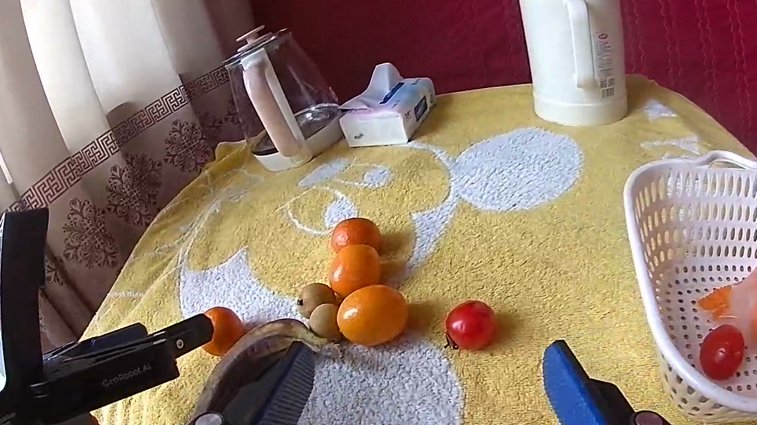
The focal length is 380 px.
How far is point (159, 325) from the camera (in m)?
0.309
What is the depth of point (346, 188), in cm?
39.2
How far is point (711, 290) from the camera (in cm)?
19.3
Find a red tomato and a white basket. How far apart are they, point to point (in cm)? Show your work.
Red tomato: at (471, 322), depth: about 20.7 cm
White basket: at (703, 222), depth: about 19.7 cm
Gap in the image plane: about 16.7 cm
Depth gap = 20.7 - 19.7 = 1.0 cm
Total distance = sqrt(gap in the image plane^2 + depth gap^2) = sqrt(16.7^2 + 1.0^2) = 16.7 cm
